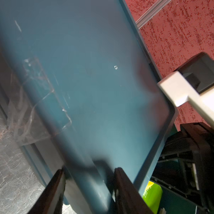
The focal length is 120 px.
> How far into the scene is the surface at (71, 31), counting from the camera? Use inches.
3.8
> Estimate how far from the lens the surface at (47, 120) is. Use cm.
6.5
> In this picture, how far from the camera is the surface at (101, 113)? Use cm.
10.4
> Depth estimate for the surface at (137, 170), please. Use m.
0.120
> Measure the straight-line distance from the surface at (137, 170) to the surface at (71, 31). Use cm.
13.2
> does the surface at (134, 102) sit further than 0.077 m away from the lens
Yes.
